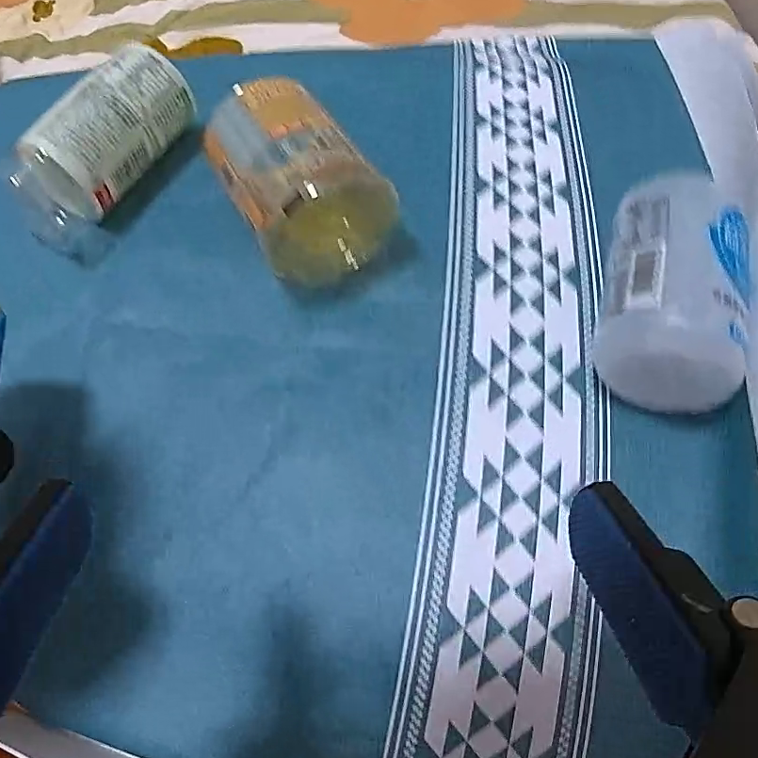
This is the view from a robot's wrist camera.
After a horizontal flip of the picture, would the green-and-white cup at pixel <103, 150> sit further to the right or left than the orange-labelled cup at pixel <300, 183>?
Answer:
right
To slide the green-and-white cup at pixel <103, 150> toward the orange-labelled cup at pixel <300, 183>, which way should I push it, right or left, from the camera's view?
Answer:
right
